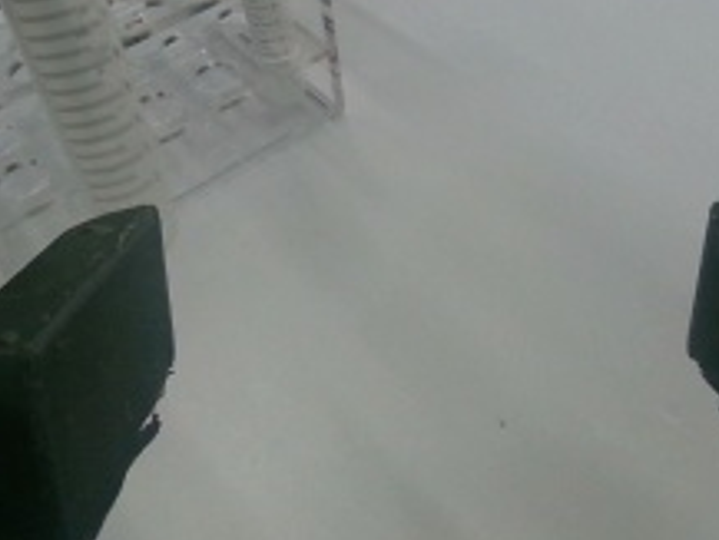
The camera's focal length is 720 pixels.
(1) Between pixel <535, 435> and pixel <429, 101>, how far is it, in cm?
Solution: 14.0cm
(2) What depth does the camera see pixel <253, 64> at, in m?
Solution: 0.246m
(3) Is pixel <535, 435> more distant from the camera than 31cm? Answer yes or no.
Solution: no
